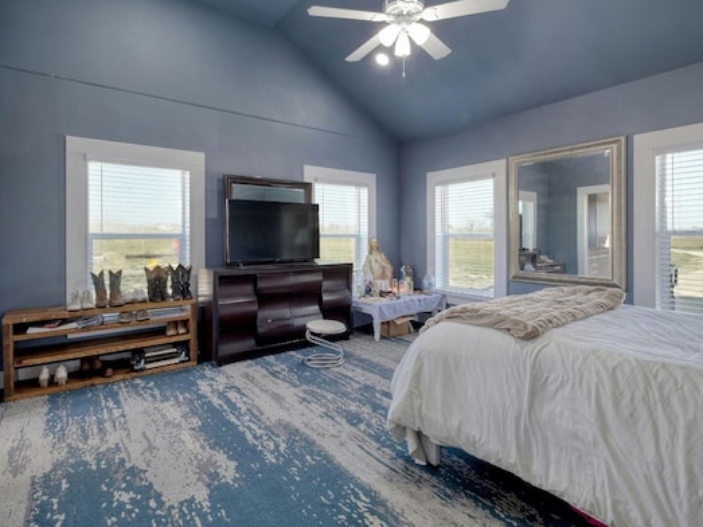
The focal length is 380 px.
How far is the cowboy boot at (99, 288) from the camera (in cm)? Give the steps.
Edges: (99, 271), (105, 307)
Physical size ≈ 31.1 cm
Apparent size = √((105 − 99)² + (307 − 271)²) = 36 px
Depth = focal length × physical size ÷ apparent size = 380 × 31.1 ÷ 36 = 328.3 cm
